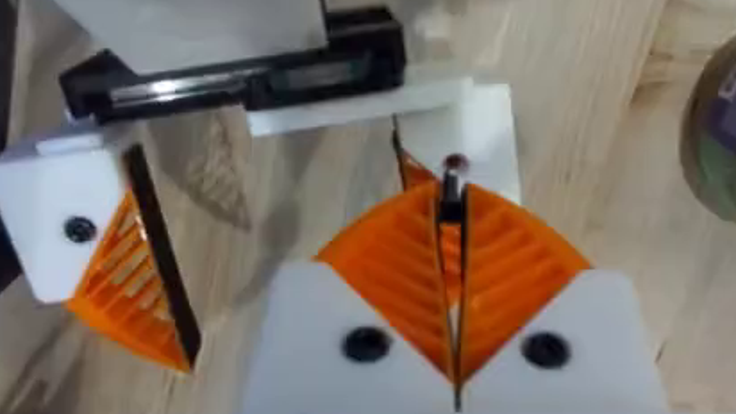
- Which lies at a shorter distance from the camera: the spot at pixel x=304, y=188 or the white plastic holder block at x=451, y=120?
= white plastic holder block at x=451, y=120
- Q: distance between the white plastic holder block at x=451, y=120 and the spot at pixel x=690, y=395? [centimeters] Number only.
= 38.0
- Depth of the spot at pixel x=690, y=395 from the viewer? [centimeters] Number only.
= 47.9
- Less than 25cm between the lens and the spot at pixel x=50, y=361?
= no
